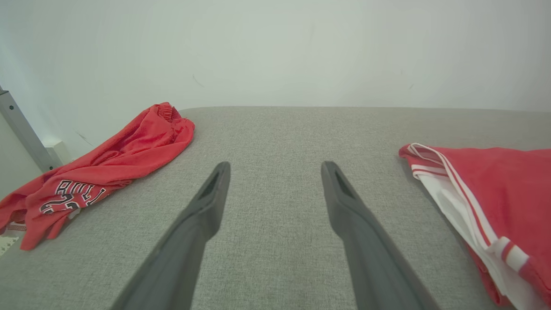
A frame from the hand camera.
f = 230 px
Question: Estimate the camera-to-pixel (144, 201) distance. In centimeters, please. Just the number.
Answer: 25.8

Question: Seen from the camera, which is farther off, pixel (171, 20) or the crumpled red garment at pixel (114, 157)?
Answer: pixel (171, 20)

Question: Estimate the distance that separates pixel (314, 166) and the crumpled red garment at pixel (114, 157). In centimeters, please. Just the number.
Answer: 26.5

